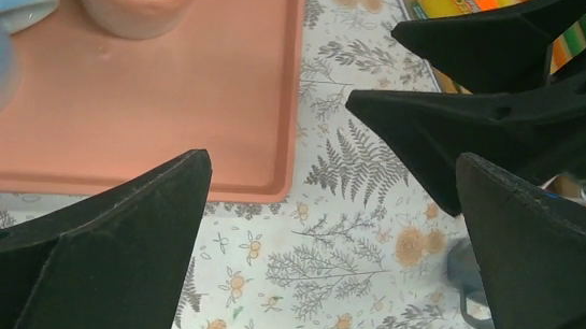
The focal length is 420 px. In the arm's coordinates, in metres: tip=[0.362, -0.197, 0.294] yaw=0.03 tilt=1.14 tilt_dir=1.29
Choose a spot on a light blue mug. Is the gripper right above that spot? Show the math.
Light blue mug: pixel (27, 2)
Going straight down, the gripper lands at: (165, 172)
Gap right in the picture ≈ -0.108 m
Gap up in the picture ≈ 0.105 m
Picture right, in the arm's axes = (cos(yaw), sin(yaw)) = (cos(0.03), sin(0.03)) = (1.000, 0.030)
Picture up, in the arm's axes = (-sin(yaw), cos(yaw)) = (-0.030, 1.000)
Move = gap right × picture right + gap up × picture up = -0.108 × (1.000, 0.030) + 0.105 × (-0.030, 1.000) = (-0.111, 0.102) m
Goal = tip + move = (0.362, -0.197) + (-0.111, 0.102) = (0.251, -0.095) m
Length of the move = √((-0.111)² + 0.102²) = 0.151 m
Lined up (within 0.02 m)? 0.151 ≥ 0.02, so no
